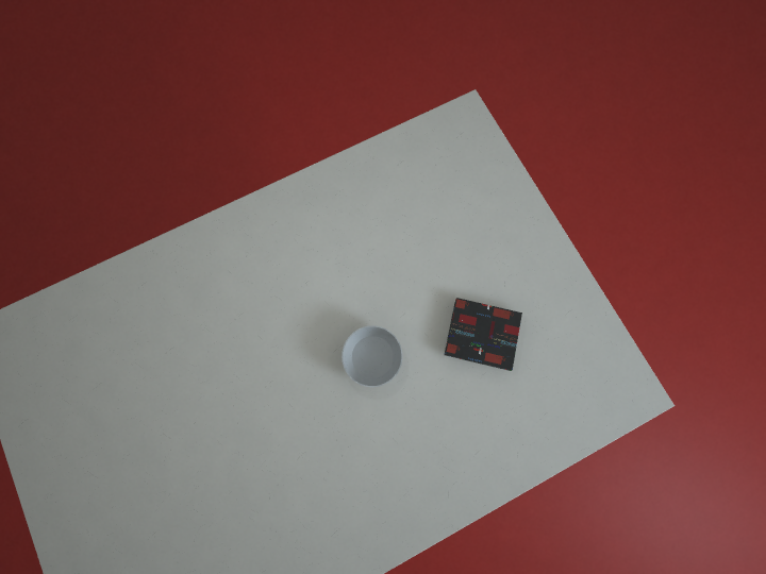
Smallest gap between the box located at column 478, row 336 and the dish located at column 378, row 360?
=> ~90 mm
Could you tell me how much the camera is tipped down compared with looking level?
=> ~78 degrees
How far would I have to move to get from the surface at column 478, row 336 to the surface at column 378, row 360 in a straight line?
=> ~214 mm
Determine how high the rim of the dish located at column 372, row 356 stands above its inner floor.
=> ~37 mm
